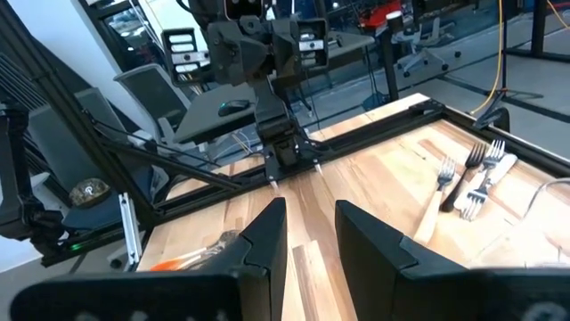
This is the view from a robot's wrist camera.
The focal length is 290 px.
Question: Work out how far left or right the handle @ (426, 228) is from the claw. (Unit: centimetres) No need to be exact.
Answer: right by 19 centimetres

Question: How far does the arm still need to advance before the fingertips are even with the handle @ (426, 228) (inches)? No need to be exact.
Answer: about 10 inches

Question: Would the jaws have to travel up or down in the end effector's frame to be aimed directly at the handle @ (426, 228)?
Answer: down

